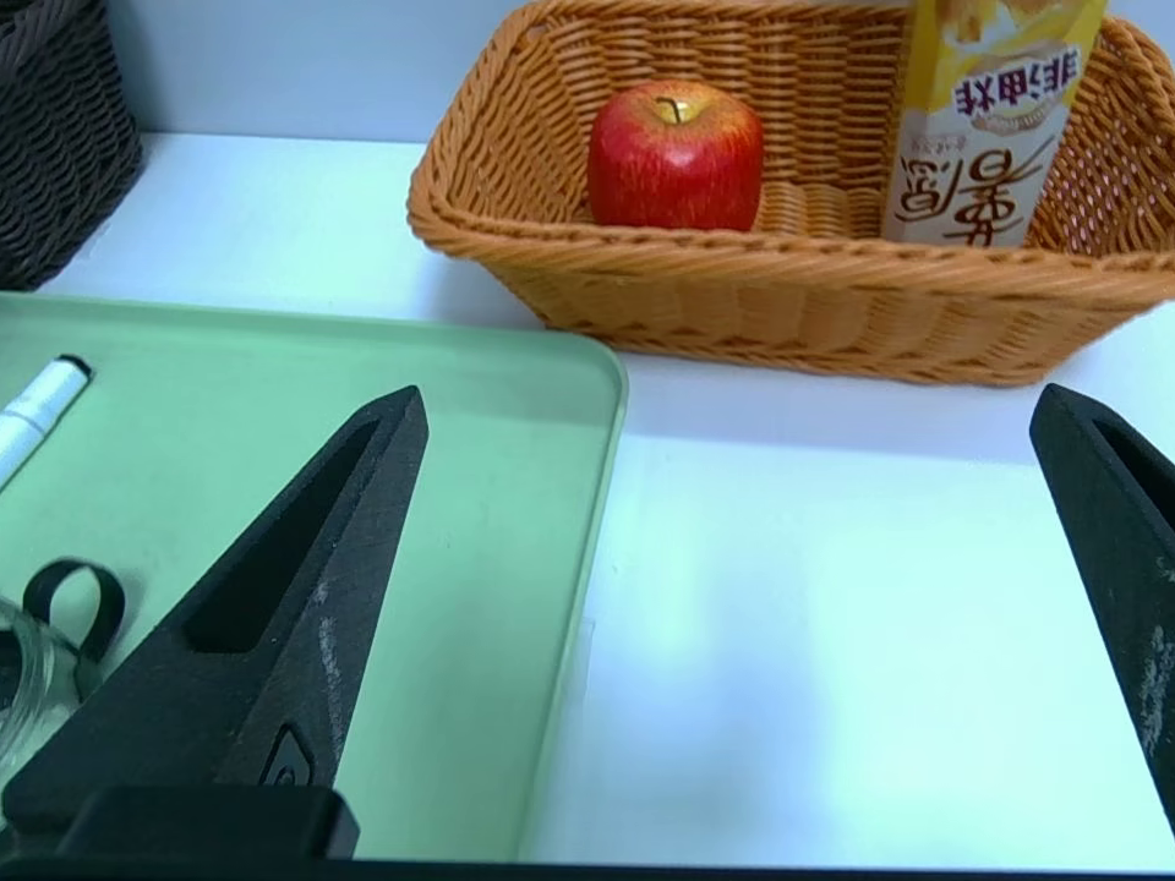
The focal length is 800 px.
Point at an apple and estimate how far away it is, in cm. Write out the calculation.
Position in the image: (676, 160)
Edges: (589, 151), (763, 157)
Span in pixels = √((763 − 589)² + (157 − 151)²) = 174 px
True span ≈ 7.4 cm
Depth = focal length × true span ÷ span in pixels = 800 × 7.4 ÷ 174 = 34.0 cm
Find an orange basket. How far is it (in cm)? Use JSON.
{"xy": [801, 295], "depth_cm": 30.0}
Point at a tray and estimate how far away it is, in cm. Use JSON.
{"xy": [224, 389], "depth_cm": 36.5}
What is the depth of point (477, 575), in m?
0.300
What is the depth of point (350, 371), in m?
0.372
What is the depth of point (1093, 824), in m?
0.239
